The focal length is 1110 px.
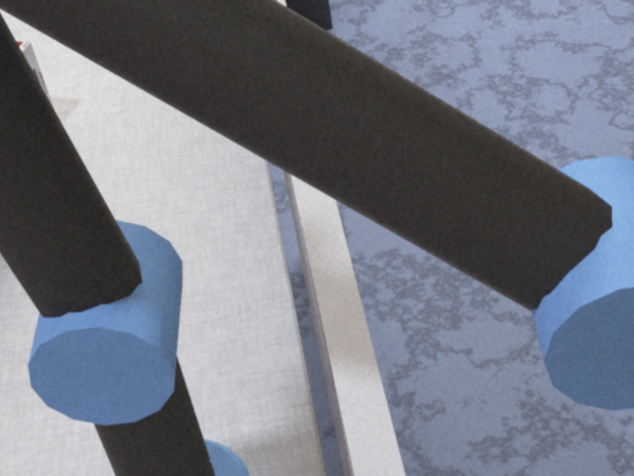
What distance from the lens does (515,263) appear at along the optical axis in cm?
37.6

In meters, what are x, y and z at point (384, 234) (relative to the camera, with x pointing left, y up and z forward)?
(-0.114, 0.006, 1.880)

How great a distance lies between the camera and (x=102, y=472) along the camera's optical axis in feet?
2.12

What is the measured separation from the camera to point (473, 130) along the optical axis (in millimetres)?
374

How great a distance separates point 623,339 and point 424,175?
0.09 m

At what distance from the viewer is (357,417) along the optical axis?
0.47 meters

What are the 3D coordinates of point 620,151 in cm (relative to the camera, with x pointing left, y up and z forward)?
(-53.1, 15.2, 196.0)

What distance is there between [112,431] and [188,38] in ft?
0.77

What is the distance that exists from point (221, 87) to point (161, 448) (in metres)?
0.23

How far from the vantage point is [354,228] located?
1902mm

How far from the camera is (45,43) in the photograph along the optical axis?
1.03 m

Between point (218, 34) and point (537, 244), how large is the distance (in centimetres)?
12.6

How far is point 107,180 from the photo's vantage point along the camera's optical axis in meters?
0.86

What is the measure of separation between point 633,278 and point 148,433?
0.25 m

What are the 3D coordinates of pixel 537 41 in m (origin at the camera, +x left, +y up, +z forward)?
(-0.444, 0.396, 2.252)

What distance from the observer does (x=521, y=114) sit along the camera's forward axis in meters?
2.08

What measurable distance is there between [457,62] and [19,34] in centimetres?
132.0

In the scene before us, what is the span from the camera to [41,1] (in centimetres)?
34.4
